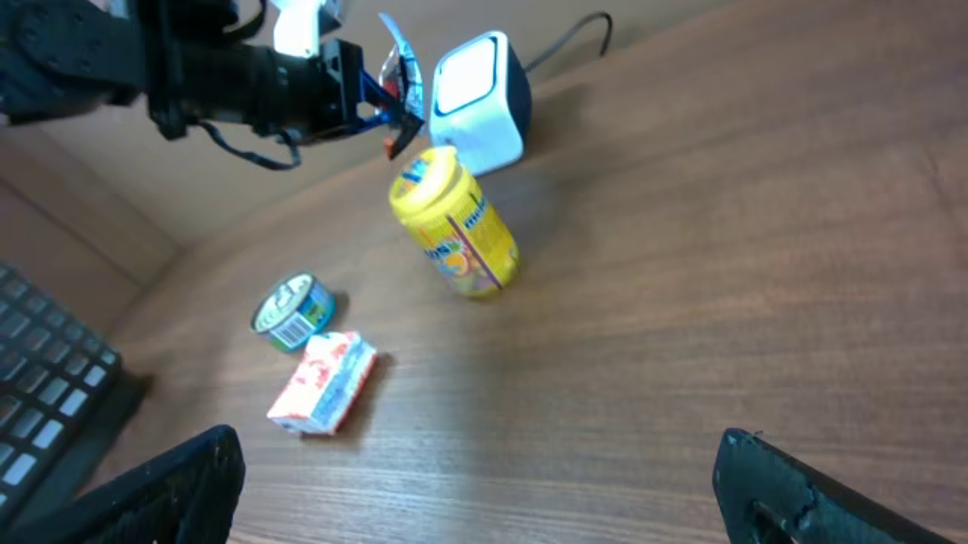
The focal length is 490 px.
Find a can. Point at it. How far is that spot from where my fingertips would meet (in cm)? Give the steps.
Where the fingertips would meet: at (478, 450), depth ≈ 9.5 cm
Can: at (442, 206), depth ≈ 30.0 cm
Forward = object depth - fingertip depth = 30.0 - 9.5 = 20.5 cm
Right of the fingertips ≈ -2.2 cm
Down from the fingertips ≈ -7.4 cm
Straight-line distance = √(forward² + right² + down²) = √(20.5² + (-2.2)² + (-7.4)²) = 21.9 cm
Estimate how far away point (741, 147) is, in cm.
31.6
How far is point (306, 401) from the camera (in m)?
0.32
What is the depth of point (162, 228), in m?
1.00
